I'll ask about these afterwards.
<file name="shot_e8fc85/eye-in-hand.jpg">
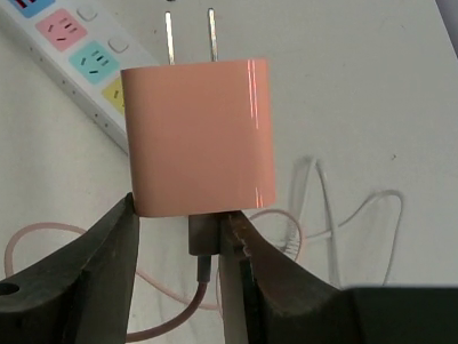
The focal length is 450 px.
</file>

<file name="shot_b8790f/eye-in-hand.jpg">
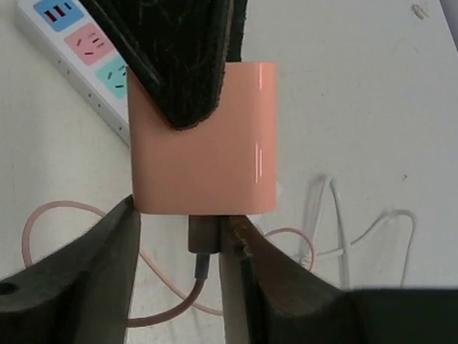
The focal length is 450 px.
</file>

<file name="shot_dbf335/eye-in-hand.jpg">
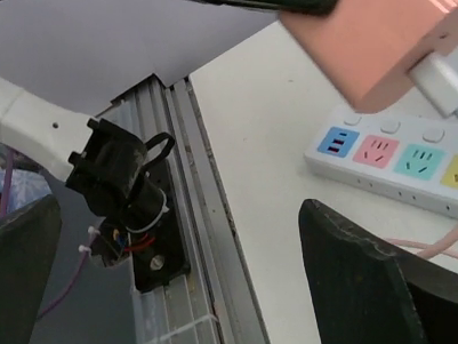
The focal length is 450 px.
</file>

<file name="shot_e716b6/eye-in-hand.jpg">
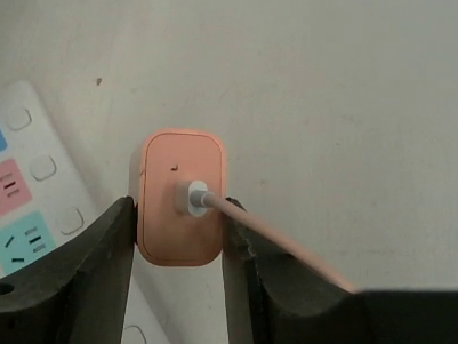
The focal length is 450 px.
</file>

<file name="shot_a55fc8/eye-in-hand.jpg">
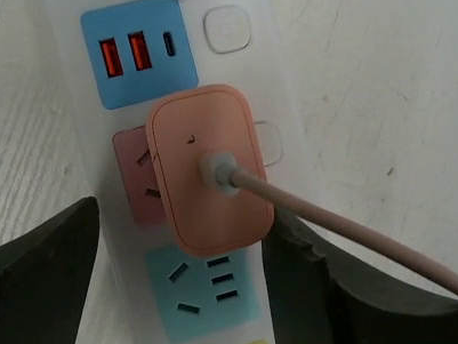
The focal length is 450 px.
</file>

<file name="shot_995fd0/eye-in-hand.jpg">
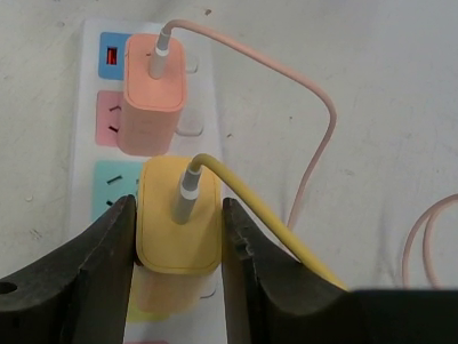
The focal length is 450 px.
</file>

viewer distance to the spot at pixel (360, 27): 368 mm.
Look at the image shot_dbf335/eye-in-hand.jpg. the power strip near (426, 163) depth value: 403 mm.
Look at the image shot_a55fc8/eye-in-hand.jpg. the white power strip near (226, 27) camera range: 152 mm.
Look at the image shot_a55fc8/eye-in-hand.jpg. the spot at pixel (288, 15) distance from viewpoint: 188 mm.
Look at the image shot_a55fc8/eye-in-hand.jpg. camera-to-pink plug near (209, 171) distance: 108 mm.
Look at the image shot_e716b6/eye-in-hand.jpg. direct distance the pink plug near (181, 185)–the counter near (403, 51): 328 mm.
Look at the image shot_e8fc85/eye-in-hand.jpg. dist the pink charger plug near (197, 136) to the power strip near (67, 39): 321 mm.
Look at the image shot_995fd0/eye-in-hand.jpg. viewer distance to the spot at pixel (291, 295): 74 mm.
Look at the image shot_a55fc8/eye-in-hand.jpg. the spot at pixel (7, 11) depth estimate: 168 mm.
